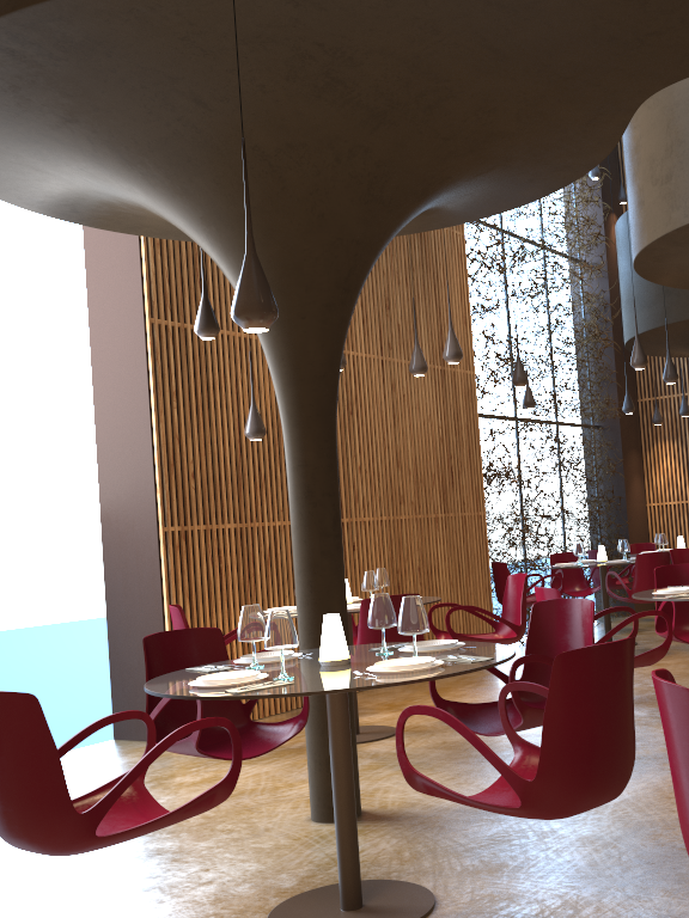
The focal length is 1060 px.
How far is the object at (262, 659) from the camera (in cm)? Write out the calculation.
Opposite edges: (232, 662), (300, 653)
True span ≈ 34.1 cm
Span in pixels = √((300 − 232)² + (662 − 653)²) = 69 px
Depth = focal length × true span ÷ span in pixels = 1060 × 34.1 ÷ 69 = 523.9 cm
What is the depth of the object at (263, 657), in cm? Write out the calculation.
Opposite edges: (233, 661), (298, 653)
True span ≈ 32.5 cm
Span in pixels = √((298 − 233)² + (661 − 653)²) = 65 px
Depth = focal length × true span ÷ span in pixels = 1060 × 32.5 ÷ 65 = 530.0 cm
